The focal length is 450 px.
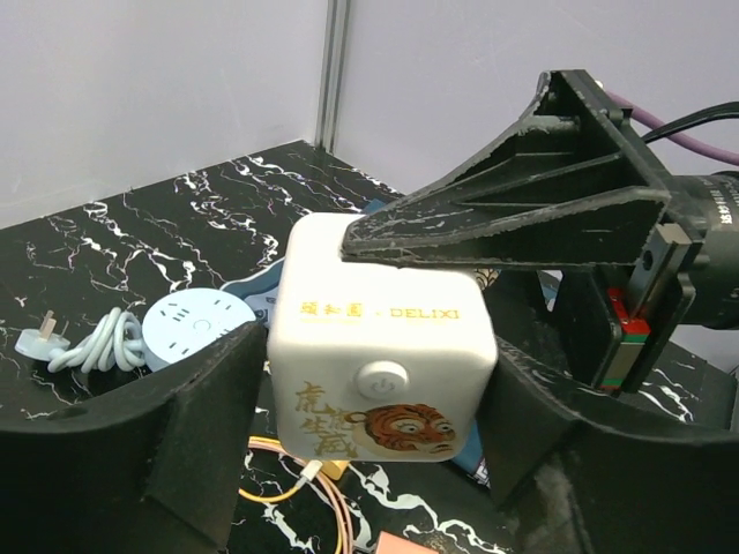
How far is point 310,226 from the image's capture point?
0.443 feet

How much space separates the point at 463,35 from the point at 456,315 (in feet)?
2.06

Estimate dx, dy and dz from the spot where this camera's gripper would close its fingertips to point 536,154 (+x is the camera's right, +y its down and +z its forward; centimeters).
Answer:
(5.9, -6.3, 0.6)

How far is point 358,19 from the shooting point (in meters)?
0.71

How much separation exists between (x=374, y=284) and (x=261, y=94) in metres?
0.68

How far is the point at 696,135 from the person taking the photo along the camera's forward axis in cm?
50.7

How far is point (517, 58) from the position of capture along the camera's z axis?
0.59 metres

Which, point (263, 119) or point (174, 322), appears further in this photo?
point (263, 119)

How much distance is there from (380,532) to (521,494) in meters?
0.27

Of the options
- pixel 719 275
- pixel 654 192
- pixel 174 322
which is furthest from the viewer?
pixel 174 322

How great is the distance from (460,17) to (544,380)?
0.65 metres

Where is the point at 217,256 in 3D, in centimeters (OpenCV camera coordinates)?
(-18.3, -2.9, 53.8)

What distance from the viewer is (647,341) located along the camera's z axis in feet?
0.46

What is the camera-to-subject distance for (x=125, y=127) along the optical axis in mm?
566

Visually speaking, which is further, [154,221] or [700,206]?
[154,221]

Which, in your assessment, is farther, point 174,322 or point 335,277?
point 174,322

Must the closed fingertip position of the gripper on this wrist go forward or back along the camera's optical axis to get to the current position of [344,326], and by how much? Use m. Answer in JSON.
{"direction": "back", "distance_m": 0.043}

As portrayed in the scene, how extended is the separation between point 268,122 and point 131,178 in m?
0.24

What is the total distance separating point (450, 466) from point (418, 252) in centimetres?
31.3

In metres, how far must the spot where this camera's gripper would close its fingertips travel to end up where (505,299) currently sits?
0.08

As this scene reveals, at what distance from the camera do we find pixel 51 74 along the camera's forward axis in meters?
0.47

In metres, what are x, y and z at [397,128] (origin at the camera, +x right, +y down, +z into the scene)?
(0.045, -0.255, 0.751)

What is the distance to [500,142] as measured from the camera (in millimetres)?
150

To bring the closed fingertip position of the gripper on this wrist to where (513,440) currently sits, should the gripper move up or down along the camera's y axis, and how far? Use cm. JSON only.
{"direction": "down", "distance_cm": 1.9}

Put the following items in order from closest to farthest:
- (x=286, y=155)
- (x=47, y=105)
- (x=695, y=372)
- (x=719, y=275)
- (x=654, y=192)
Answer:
(x=654, y=192) < (x=719, y=275) < (x=47, y=105) < (x=695, y=372) < (x=286, y=155)

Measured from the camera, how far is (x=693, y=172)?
52.2 centimetres

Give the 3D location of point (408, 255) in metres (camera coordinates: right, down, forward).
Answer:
(0.010, -0.007, 0.121)
